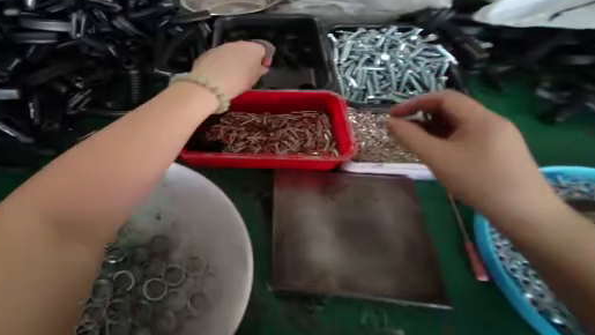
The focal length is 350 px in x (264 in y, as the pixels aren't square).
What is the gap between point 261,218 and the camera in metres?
0.428

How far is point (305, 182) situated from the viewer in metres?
0.439

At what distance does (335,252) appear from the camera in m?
0.406

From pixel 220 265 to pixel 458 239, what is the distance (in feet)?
0.774

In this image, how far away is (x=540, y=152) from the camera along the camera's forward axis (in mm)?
566

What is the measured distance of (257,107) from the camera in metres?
0.466

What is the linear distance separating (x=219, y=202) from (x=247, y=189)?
0.200 ft

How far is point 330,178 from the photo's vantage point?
44.5 cm

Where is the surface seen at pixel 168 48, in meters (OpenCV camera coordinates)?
(-0.175, -0.215, 0.437)

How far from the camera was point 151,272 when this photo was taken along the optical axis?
369 mm

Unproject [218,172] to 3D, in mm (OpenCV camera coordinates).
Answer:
(-101, 10, 458)

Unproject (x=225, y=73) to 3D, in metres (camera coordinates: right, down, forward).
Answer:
(-0.065, -0.114, 0.315)

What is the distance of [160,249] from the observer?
0.386 metres

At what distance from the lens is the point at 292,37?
1.831 feet

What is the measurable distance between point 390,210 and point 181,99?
26.7 centimetres

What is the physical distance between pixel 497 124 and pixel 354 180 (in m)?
0.191
